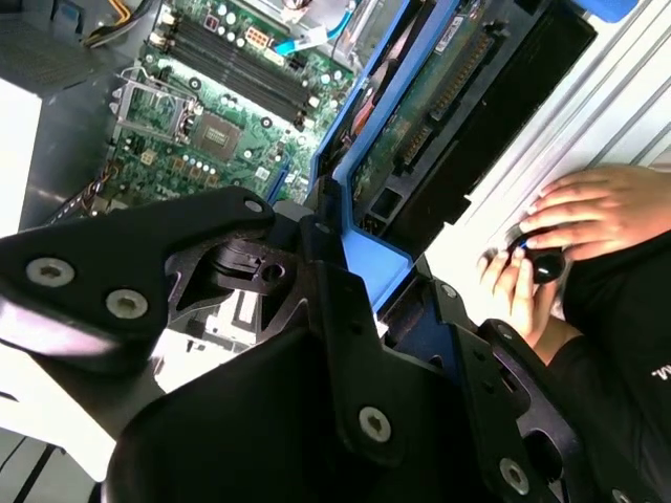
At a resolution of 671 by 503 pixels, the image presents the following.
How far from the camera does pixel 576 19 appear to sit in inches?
4.11

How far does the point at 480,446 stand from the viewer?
0.072m

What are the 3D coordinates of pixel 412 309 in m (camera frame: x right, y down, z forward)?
(0.025, 0.019, 0.131)

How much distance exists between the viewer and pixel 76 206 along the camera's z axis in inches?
16.05

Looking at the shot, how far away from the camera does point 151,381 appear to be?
69 millimetres

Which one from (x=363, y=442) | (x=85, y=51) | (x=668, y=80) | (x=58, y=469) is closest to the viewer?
(x=363, y=442)

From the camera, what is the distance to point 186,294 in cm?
10.0

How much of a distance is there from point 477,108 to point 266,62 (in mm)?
310

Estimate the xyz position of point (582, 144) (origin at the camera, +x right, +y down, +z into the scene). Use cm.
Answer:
(27.1, -11.5, 44.8)

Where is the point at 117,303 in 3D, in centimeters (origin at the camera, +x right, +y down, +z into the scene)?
(-3.5, 0.9, 6.7)

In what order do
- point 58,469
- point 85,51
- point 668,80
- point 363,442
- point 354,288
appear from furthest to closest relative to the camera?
point 58,469 → point 668,80 → point 85,51 → point 354,288 → point 363,442

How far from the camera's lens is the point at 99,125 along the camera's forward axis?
1.231 feet

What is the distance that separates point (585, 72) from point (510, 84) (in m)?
0.382

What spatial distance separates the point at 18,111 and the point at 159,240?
0.862 feet

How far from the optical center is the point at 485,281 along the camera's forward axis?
49.8 centimetres

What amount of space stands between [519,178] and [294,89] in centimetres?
27.0

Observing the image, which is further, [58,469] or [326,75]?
[58,469]

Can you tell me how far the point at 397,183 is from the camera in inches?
5.19

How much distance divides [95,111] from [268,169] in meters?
0.163

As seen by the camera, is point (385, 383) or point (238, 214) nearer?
point (385, 383)

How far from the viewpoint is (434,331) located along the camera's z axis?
4.41 inches

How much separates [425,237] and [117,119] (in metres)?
0.357

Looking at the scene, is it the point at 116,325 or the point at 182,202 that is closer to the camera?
the point at 116,325
